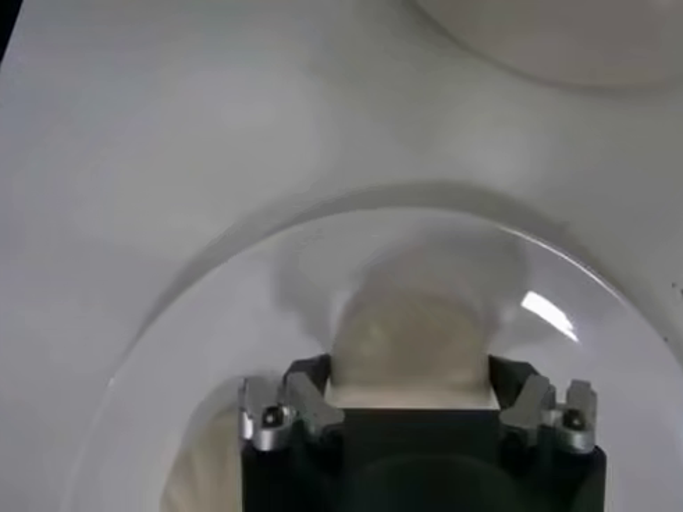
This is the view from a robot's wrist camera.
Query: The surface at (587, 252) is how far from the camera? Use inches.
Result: 9.6 inches
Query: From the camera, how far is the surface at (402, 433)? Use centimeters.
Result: 15.0 centimeters
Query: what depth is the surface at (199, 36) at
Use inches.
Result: 10.7 inches
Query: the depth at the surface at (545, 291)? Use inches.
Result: 9.0 inches
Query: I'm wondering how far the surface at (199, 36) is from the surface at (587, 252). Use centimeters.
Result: 25.4 centimeters
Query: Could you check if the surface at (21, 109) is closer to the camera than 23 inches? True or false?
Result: True
